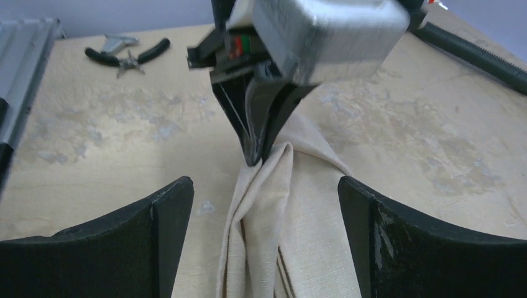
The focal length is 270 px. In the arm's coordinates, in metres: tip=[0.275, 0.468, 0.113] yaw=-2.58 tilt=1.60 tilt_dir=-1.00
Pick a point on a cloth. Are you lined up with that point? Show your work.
Cloth: pixel (286, 259)
Spot straight below the gripper: (265, 180)
Error right in the picture ≈ 0.021 m
Error up in the picture ≈ -0.007 m
Picture right, in the arm's axes = (cos(yaw), sin(yaw)) = (cos(-2.58), sin(-2.58)) = (-0.846, -0.533)
Picture up, in the arm's axes = (-sin(yaw), cos(yaw)) = (0.533, -0.846)
Move = error right × picture right + error up × picture up = 0.021 × (-0.846, -0.533) + (-0.007) × (0.533, -0.846) = (-0.021, -0.005) m
New position = tip + move = (0.275, 0.468) + (-0.021, -0.005) = (0.254, 0.463) m
Length of the move = √((-0.021)² + (-0.005)²) = 0.022 m
Lined up (within 0.02 m)? 0.022 ≥ 0.02, so no
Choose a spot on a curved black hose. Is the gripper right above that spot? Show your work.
Curved black hose: pixel (508, 72)
Spot straight below the gripper: (265, 180)
Error right in the picture ≈ 0.337 m
Error up in the picture ≈ 0.241 m
Picture right, in the arm's axes = (cos(yaw), sin(yaw)) = (cos(-2.58), sin(-2.58)) = (-0.846, -0.533)
Picture up, in the arm's axes = (-sin(yaw), cos(yaw)) = (0.533, -0.846)
Move = error right × picture right + error up × picture up = 0.337 × (-0.846, -0.533) + 0.241 × (0.533, -0.846) = (-0.157, -0.384) m
New position = tip + move = (0.275, 0.468) + (-0.157, -0.384) = (0.118, 0.084) m
Length of the move = √((-0.157)² + (-0.384)²) = 0.415 m
Lined up (within 0.02 m)? 0.415 ≥ 0.02, so no
